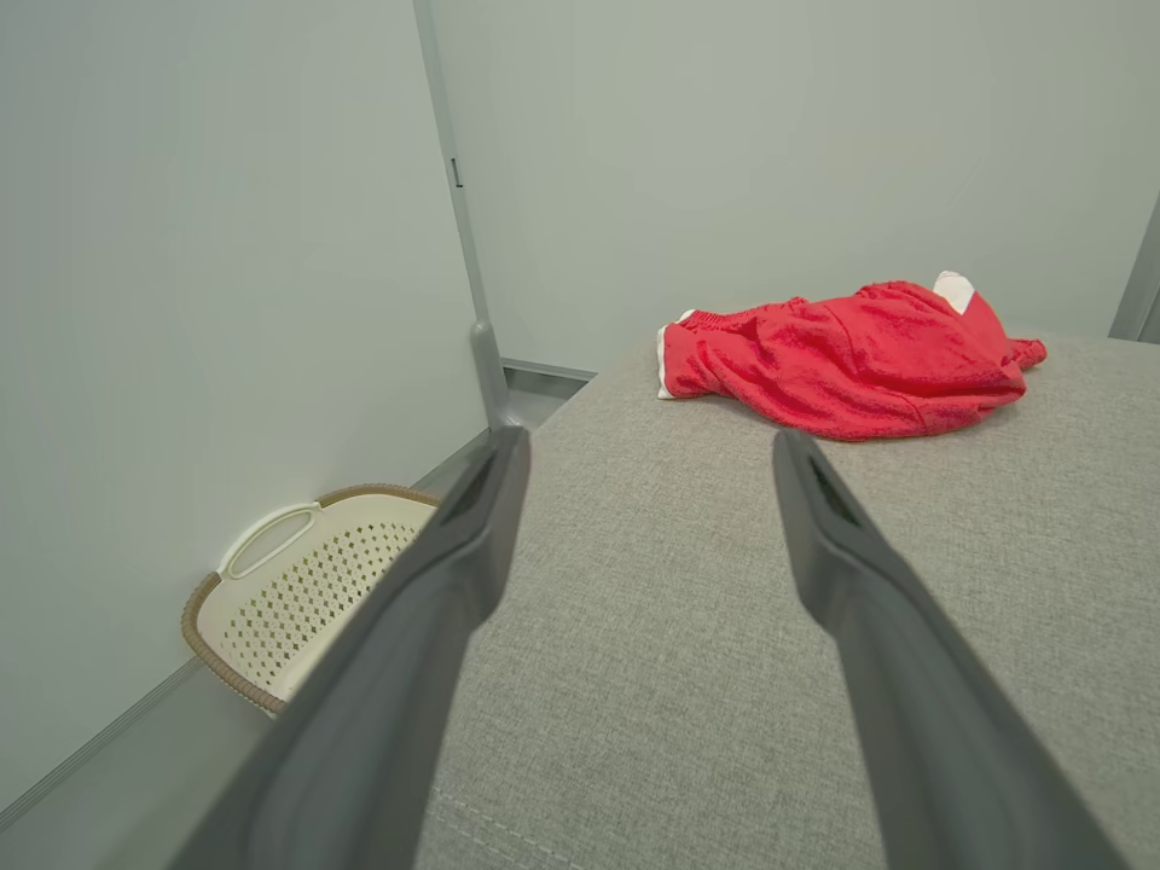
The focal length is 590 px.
Prompt: How far is the red cloth from me, looking through this camera? Give it in centimeters.
Response: 36.2 cm.

